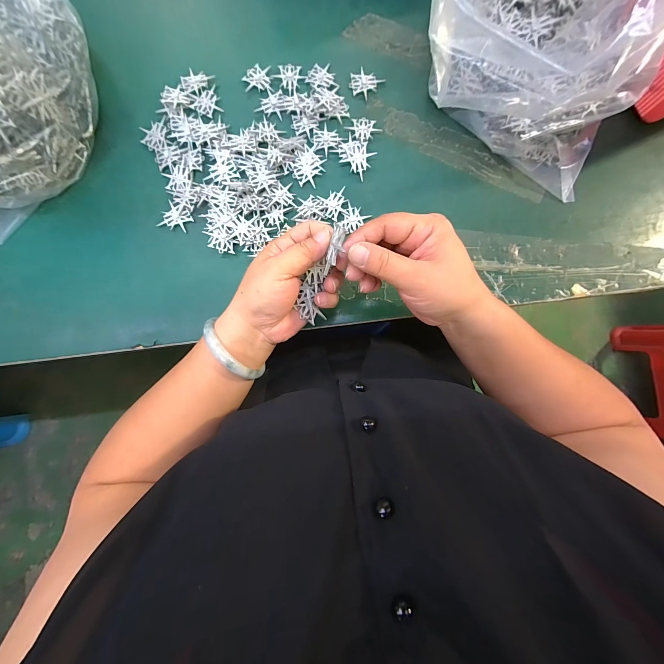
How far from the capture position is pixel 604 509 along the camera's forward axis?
0.154m

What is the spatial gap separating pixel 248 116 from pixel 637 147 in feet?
1.498

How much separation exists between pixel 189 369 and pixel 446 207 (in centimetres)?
31.7

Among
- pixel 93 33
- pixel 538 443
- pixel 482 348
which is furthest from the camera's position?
pixel 93 33

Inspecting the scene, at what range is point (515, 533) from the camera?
14.6cm

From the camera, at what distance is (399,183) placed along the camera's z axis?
1.077 ft

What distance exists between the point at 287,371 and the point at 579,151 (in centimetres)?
41.3

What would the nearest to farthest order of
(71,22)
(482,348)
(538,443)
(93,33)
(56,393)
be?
(538,443) → (482,348) → (71,22) → (93,33) → (56,393)

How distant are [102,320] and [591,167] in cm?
57.3

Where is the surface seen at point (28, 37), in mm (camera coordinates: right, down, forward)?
(-276, -268, 263)

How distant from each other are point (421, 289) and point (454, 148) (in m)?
0.238

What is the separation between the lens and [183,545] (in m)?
0.161

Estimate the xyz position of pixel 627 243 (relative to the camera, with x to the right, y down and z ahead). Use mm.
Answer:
(329, -98, 321)

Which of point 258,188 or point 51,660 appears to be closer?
point 51,660

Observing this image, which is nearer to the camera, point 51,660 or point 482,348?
point 51,660

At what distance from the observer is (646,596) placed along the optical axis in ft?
0.419

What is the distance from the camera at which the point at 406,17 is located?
0.343m

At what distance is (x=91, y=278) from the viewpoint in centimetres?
32.1

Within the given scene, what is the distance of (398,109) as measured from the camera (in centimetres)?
33.9

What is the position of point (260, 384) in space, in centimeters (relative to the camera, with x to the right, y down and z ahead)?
(-8.1, 6.0, 33.1)

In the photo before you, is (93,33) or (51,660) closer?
(51,660)

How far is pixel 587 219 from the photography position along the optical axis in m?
0.327

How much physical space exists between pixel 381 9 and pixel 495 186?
0.258 meters
